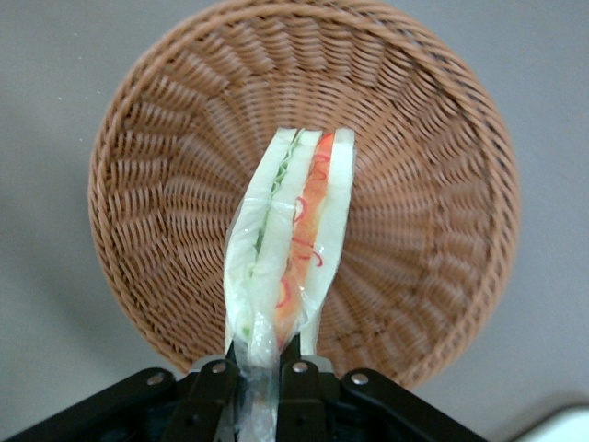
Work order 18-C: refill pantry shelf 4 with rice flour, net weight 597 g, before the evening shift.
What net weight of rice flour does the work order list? 597 g
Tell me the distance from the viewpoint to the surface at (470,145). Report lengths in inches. 8.7
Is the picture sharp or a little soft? A little soft
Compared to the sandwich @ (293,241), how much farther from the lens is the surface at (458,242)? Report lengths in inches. 3.8
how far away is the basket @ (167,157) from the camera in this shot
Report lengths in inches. 11.2
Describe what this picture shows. A black gripper holds a plastic-wrapped sandwich over a round brown wicker basket on a plain grey surface.
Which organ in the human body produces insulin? The pancreas
